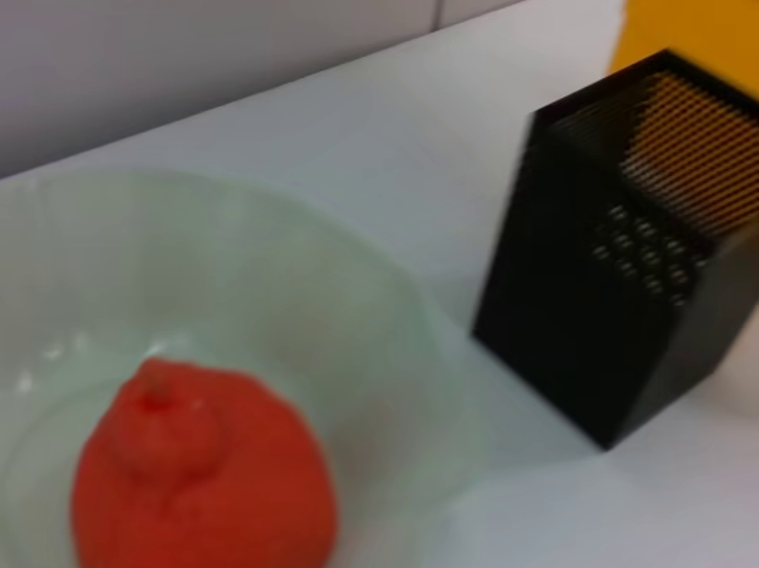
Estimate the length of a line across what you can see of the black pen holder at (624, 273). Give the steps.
Real size ≈ 13.7 cm
Edge pixels: (581, 431), (688, 61)
Size in pixels = √((688 − 581)² + (431 − 61)²) = 385 px
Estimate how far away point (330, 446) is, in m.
0.31
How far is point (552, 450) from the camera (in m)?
0.33
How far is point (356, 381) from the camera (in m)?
0.31
